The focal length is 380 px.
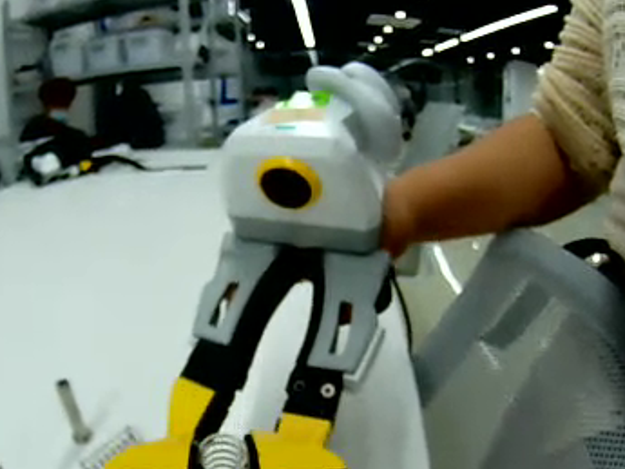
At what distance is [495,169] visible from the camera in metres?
0.269

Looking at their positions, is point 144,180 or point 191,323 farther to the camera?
point 144,180

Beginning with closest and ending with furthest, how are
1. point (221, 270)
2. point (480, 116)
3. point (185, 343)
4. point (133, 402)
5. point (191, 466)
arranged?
point (191, 466) < point (221, 270) < point (133, 402) < point (185, 343) < point (480, 116)

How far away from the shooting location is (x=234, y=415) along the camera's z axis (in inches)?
10.73

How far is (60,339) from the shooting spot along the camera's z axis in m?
0.327

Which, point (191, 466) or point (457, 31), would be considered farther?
point (457, 31)

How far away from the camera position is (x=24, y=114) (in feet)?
7.212

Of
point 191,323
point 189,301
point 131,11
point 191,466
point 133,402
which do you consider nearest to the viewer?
point 191,466

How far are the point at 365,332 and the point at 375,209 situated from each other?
5.3 centimetres

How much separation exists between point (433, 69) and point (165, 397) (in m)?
6.928

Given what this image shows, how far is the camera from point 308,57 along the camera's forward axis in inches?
231.71

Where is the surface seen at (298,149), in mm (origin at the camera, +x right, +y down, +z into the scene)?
(-5, -33, 149)

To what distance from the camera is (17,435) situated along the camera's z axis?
20.1 cm

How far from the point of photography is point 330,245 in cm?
18.5

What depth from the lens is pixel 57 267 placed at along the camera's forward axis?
18.97 inches

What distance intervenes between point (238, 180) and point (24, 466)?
25.1cm

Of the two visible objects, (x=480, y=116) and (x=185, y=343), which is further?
(x=480, y=116)

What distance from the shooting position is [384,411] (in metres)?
0.289

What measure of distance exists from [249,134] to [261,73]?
6.316 metres

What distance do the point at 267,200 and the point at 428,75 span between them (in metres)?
6.882

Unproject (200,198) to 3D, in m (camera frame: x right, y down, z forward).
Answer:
(-0.259, -0.086, 0.866)

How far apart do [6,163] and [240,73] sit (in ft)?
8.248

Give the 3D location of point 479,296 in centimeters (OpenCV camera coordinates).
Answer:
(15.0, 5.0, 31.6)
